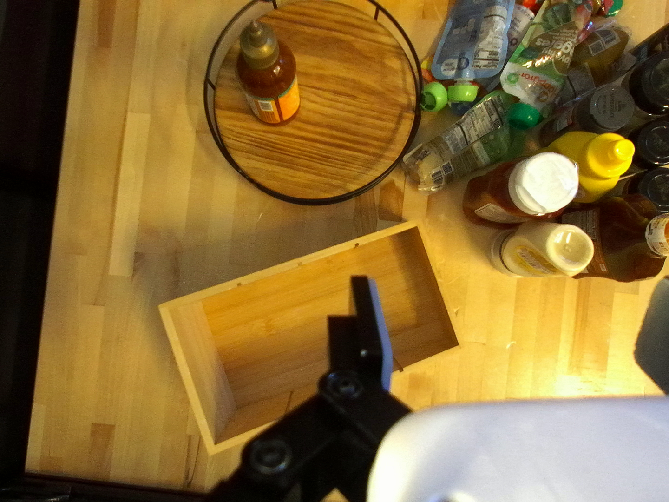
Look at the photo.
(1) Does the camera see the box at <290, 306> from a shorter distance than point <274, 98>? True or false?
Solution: False.
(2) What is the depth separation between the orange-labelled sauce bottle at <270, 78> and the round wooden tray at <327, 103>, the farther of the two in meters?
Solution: 0.122 metres.
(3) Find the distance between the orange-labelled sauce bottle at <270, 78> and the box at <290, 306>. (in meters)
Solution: 0.251 metres.
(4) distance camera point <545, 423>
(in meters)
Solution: 0.078 metres.
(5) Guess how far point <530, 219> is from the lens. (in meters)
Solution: 0.492 metres.
